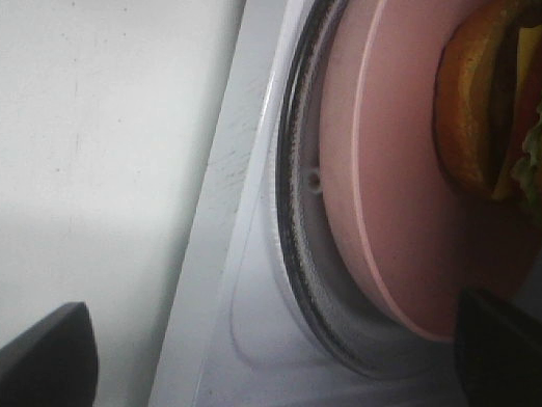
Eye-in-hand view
Camera distance of the surface at column 537, row 340, in centimeters? Roughly is fine.
Roughly 10 cm.
Of the surface at column 446, row 369 and the surface at column 375, row 181, which lies nearer to the camera?
The surface at column 446, row 369.
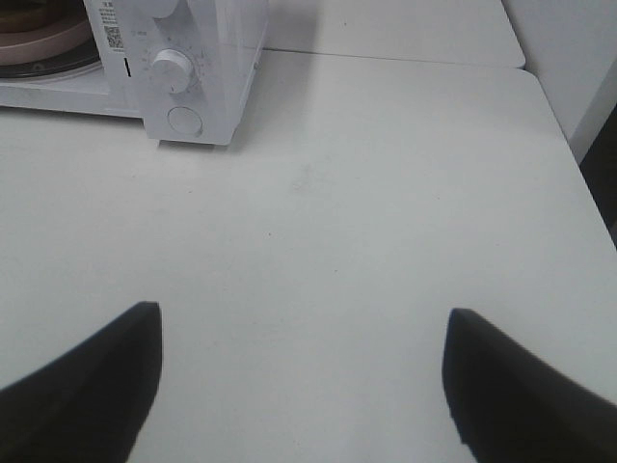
Camera distance of the surface at column 17, row 149, in centimeters? Roughly is fine.
Roughly 54 cm.
Of the surface at column 251, row 342 and the surface at column 464, row 231, which lies nearer to the camera?
The surface at column 251, row 342.
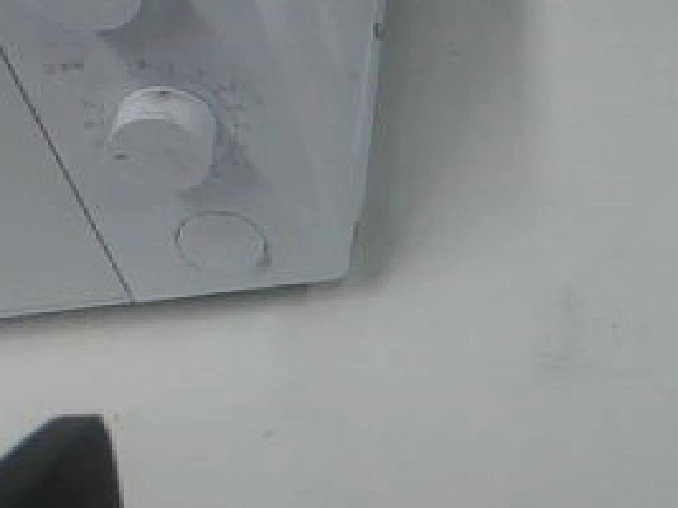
Camera distance of the surface at column 417, row 311, in centimeters? Roughly is fine.
Roughly 52 cm.
Of the surface at column 397, row 105 and the surface at column 206, row 400, which lies nearer to the camera?
The surface at column 206, row 400.
